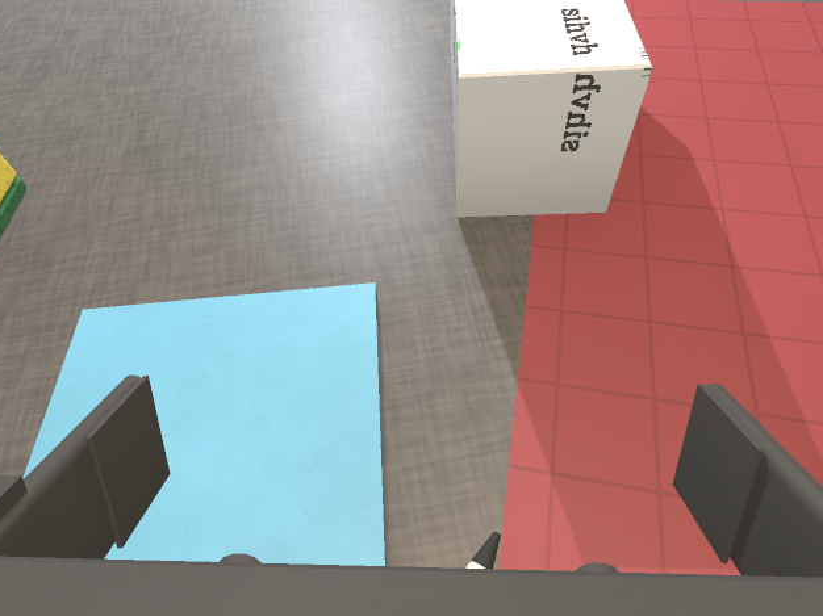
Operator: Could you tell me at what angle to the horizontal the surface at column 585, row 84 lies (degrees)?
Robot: 90 degrees
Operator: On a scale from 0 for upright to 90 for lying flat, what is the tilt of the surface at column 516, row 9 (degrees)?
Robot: 90 degrees
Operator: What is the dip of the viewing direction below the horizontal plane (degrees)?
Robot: 54 degrees
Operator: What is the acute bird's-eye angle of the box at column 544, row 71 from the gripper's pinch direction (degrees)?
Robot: 90 degrees
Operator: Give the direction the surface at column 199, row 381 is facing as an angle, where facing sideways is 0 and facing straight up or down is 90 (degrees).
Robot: 90 degrees
